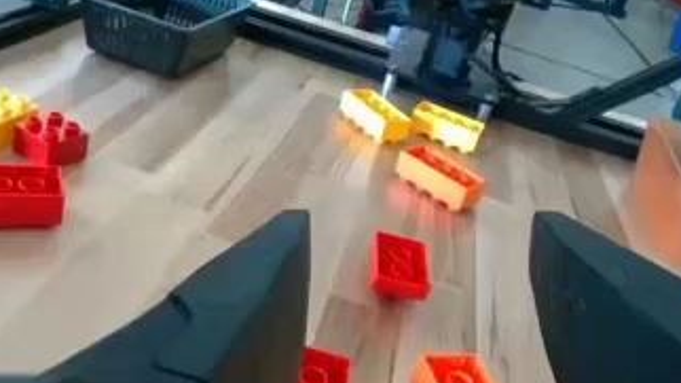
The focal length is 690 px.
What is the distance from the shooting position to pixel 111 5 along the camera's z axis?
580 mm

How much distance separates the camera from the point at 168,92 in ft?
1.93

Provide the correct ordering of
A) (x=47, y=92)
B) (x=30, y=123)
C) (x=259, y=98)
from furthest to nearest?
(x=259, y=98)
(x=47, y=92)
(x=30, y=123)

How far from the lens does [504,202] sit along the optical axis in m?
0.57

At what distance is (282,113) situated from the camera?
61.2 cm

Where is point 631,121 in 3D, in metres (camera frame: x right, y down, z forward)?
(0.342, -0.082, 0.786)

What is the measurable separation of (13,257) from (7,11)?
0.35 meters

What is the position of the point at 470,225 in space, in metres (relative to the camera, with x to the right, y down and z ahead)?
(0.099, 0.025, 0.523)

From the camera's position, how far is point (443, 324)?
1.333 feet

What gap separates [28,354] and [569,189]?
0.48 meters

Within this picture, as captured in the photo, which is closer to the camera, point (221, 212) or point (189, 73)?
point (221, 212)

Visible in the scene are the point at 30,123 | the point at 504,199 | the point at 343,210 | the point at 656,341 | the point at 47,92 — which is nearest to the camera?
the point at 656,341

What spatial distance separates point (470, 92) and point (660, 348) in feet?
2.26

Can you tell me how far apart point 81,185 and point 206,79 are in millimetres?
227

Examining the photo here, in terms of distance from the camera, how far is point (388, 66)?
29.73 inches

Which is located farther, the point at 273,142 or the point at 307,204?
the point at 273,142

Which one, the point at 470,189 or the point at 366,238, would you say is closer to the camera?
the point at 366,238

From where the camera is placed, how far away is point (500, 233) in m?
0.52

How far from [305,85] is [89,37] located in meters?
0.20

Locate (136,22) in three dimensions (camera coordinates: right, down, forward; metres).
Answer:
(-0.174, -0.146, 0.583)

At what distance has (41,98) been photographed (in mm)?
516

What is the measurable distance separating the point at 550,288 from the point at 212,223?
35.6 cm

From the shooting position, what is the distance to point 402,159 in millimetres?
552
